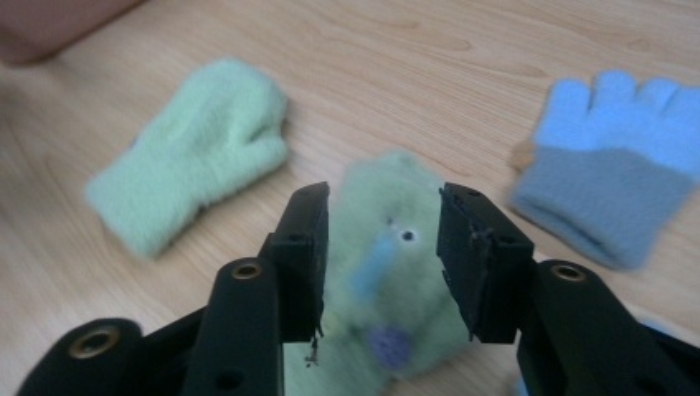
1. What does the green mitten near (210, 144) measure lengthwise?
~4.2 inches
